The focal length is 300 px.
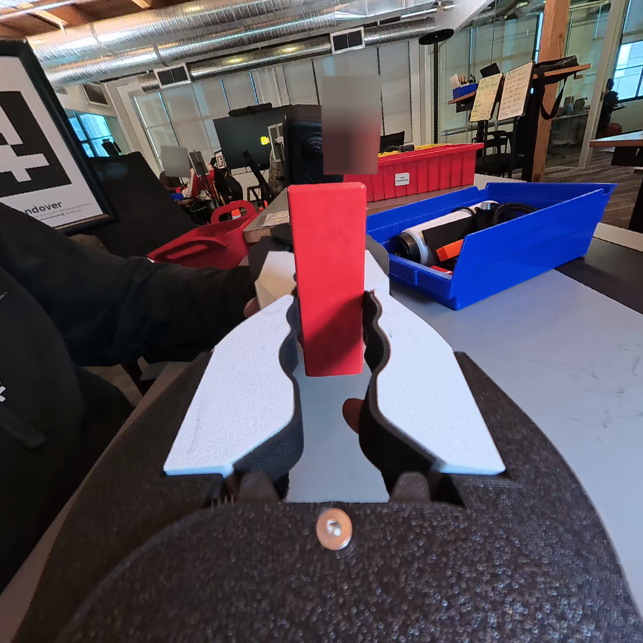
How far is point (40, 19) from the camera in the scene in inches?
155.56

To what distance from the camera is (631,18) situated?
12.216ft

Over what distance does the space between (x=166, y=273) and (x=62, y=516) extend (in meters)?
0.252

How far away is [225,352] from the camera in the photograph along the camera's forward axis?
0.095m

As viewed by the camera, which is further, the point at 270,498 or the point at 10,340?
the point at 10,340

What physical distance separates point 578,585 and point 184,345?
400mm

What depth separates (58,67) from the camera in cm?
457.5

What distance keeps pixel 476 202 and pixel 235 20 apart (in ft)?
18.328

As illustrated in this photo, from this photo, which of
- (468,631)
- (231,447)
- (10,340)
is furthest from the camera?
(10,340)

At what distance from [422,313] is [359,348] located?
0.273 metres

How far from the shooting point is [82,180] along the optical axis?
0.626 meters

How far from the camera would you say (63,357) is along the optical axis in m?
0.311

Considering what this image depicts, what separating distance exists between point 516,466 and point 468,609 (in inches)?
1.17

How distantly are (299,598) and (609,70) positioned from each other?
21.383 feet

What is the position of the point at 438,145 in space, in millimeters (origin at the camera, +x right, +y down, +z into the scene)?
(421, -624, 1037)

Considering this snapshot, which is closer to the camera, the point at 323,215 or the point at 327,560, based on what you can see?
the point at 327,560

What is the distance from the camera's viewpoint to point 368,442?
3.04 inches

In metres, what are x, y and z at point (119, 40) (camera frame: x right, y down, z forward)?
(-2.717, -3.820, 4.187)

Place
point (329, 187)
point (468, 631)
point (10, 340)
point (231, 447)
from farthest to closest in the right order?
point (10, 340)
point (329, 187)
point (231, 447)
point (468, 631)

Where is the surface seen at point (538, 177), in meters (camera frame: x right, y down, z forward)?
(2.854, -1.883, 3.762)

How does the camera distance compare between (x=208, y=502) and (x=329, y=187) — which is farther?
(x=329, y=187)

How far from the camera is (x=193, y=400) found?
79 millimetres

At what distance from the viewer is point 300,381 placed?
322mm
